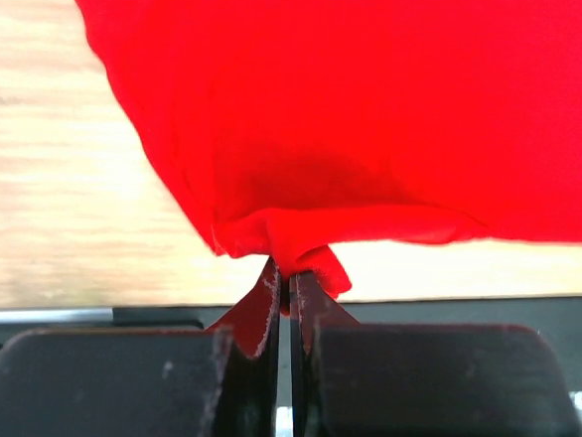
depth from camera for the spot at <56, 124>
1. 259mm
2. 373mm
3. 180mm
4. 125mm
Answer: 1
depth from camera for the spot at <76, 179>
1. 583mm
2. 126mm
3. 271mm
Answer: 3
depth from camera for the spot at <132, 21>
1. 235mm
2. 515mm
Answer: 1
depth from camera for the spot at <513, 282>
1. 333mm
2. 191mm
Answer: 1
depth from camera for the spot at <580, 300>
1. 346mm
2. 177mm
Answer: 1
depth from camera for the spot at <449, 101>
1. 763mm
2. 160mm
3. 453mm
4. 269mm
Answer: 4
